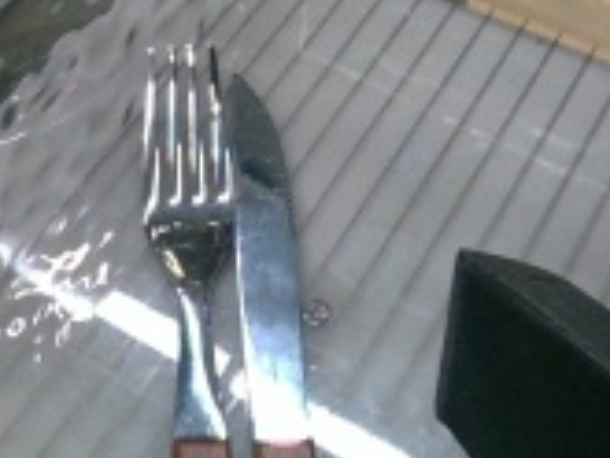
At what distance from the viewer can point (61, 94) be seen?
229 mm

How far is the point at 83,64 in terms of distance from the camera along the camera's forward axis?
0.236 m

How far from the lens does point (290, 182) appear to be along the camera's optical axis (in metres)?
0.224

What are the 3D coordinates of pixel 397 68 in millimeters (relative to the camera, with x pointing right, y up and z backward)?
(25, 47, -247)

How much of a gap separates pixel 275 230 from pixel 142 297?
0.127 feet

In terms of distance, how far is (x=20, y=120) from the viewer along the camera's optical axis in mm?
224

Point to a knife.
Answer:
(268, 278)

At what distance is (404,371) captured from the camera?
7.92 inches

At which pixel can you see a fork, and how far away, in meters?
(186, 193), 0.217 meters

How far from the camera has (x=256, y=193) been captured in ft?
0.715

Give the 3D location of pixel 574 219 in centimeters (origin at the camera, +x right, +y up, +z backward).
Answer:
(6.7, 0.2, -22.7)

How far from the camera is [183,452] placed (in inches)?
7.03

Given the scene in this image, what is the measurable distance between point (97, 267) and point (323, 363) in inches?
2.44

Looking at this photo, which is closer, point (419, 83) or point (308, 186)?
point (308, 186)

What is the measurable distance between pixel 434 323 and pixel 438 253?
0.065ft

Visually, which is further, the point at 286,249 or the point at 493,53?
the point at 493,53

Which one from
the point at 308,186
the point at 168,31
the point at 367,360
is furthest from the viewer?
the point at 168,31

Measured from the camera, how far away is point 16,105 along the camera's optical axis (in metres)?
0.227

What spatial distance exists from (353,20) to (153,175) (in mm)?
82
